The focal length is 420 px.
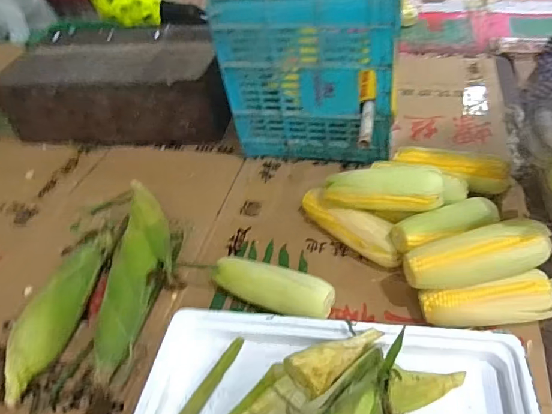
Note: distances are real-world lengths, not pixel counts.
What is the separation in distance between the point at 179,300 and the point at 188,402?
0.636 ft

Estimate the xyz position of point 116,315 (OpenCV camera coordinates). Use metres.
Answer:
(-0.222, 0.152, 0.606)

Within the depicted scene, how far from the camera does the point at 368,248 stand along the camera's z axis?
65.2cm

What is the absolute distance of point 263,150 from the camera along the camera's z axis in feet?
2.872

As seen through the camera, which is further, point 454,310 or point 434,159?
point 434,159

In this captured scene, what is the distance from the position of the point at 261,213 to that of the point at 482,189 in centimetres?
39.1

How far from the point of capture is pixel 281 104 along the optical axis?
2.564 feet

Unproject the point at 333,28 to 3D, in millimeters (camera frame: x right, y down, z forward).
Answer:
(93, -283, 661)

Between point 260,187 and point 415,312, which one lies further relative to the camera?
point 260,187

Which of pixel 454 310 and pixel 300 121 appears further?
pixel 300 121

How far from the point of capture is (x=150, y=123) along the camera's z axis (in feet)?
3.182

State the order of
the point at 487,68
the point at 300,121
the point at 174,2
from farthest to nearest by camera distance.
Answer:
the point at 174,2, the point at 487,68, the point at 300,121

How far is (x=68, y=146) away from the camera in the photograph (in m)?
1.020

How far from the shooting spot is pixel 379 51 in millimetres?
668

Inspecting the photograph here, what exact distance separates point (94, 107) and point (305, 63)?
1.672 ft

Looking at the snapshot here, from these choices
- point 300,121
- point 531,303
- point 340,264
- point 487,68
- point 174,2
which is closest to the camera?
point 531,303

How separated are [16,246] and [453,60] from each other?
110.1 centimetres

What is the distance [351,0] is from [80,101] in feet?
2.085

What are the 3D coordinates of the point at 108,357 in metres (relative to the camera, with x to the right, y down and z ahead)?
(-0.222, 0.202, 0.580)

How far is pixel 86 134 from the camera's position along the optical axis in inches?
42.11

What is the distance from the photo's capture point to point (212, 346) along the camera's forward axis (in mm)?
565

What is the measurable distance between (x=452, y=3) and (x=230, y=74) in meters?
0.979

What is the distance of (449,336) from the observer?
0.535m
